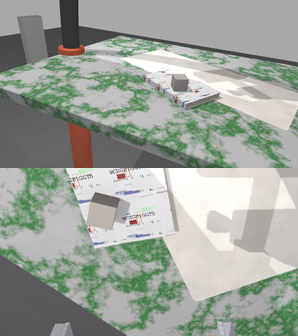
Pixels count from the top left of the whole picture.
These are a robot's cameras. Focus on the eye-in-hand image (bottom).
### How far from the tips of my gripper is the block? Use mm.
212 mm

